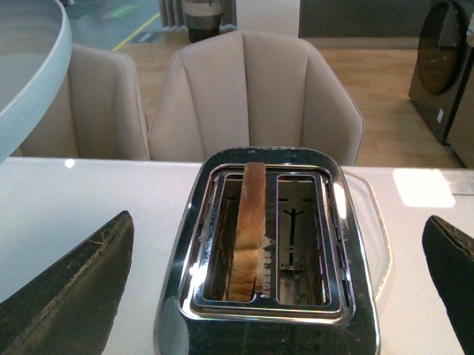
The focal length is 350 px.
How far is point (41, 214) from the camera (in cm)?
59.9
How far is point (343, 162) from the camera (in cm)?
87.0
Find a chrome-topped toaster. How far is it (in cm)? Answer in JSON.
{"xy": [271, 320], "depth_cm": 22.8}
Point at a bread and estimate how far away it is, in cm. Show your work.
Location: (248, 227)
Endpoints: (236, 230), (263, 233)
Size in the image = sqrt((263 - 236)^2 + (233 - 230)^2) = 27 px
True size ≈ 2.0 cm
Depth = focal length * true size / size in the image = 350 * 2.0 / 27 = 25.9 cm
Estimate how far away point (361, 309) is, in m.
0.234
